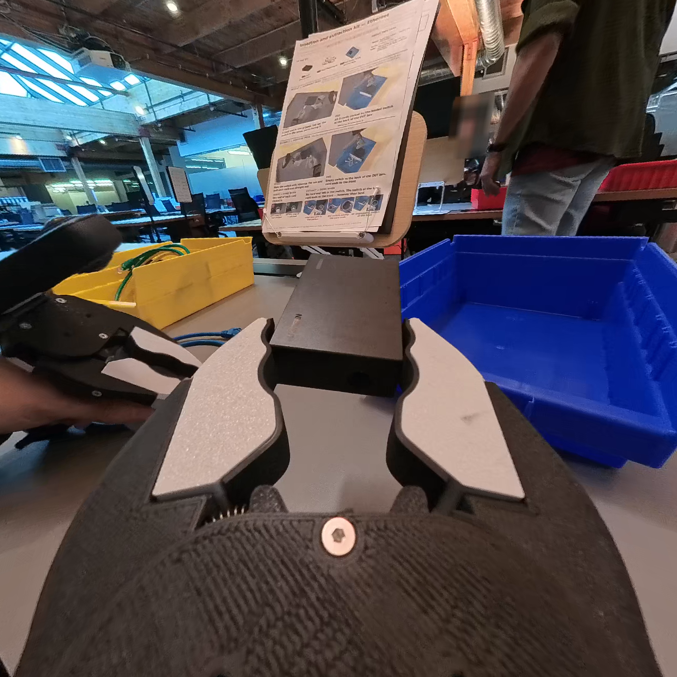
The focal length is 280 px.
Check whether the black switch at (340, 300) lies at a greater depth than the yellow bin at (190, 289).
No
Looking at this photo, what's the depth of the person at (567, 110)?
Its depth is about 93.3 centimeters.
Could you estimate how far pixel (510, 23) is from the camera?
I'd say 466.7 centimeters.
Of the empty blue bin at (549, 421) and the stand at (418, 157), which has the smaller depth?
Pretty sure it's the empty blue bin.
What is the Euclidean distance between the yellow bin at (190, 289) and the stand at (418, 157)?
roughly 45.4 centimeters
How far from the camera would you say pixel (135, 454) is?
Estimated at 6.8 centimeters.
